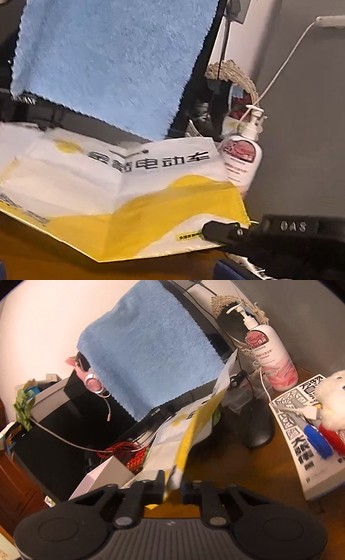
Is the separation between point column 205, row 32 and the camera under 100 cm? yes
Give the depth of point column 229, row 169 relative to the camera. Report lengths in cm. Tell me briefly. Roughly 58.3 cm.
Which of point column 338, row 155 and point column 206, row 54 is at the front, depth-wise? Answer in a sentence. Point column 338, row 155 sits closer.
Find the distance between point column 291, row 267 and point column 75, row 68. Report lengths in cm. Answer in a sentence. That's roughly 44.2 cm.
